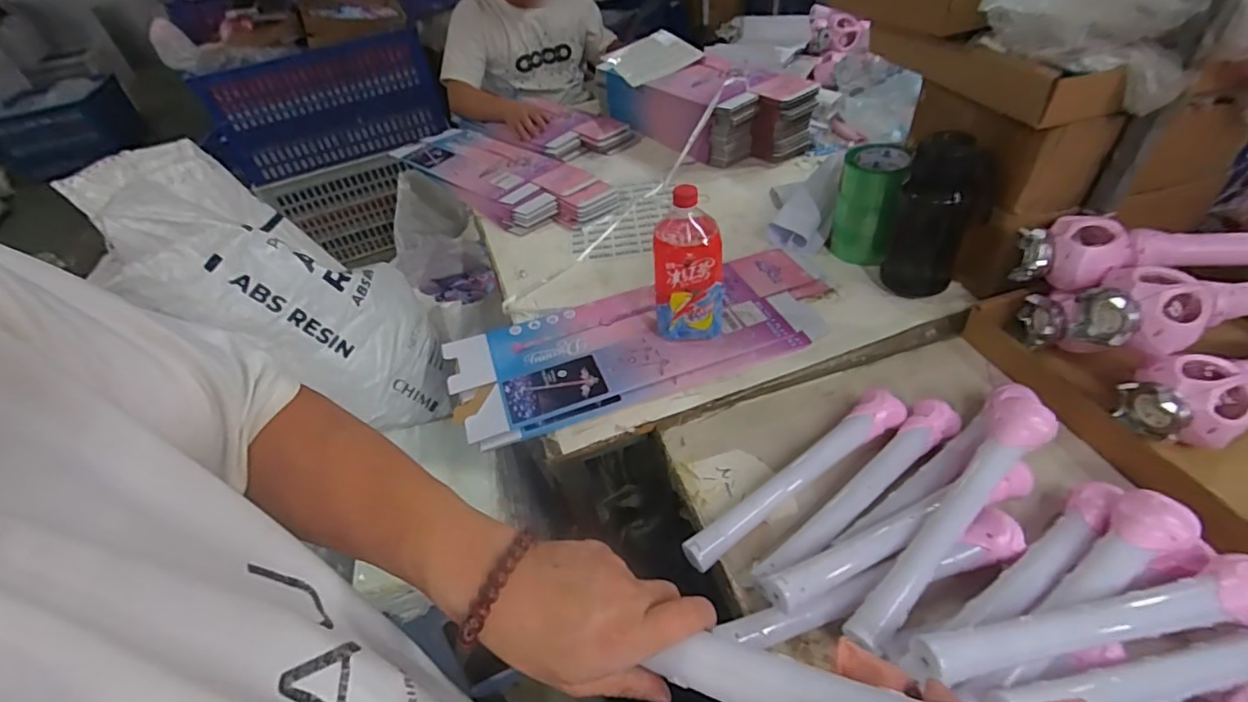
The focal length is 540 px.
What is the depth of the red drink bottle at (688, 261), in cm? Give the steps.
Opposite edges: (684, 183), (691, 340)
Actual span ≈ 20.8 cm
Span in the image = sqrt((691 - 684)^2 + (340 - 183)^2) = 157 px
Distance = focal length * actual span / span in the image = 540 * 20.8 / 157 = 71.5 cm
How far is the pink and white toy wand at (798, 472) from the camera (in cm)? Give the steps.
Opposite edges: (687, 557), (897, 399)
Actual span ≈ 29.0 cm
Span in the image = sqrt((897 - 687)^2 + (557 - 399)^2) = 263 px
Distance = focal length * actual span / span in the image = 540 * 29.0 / 263 = 59.5 cm
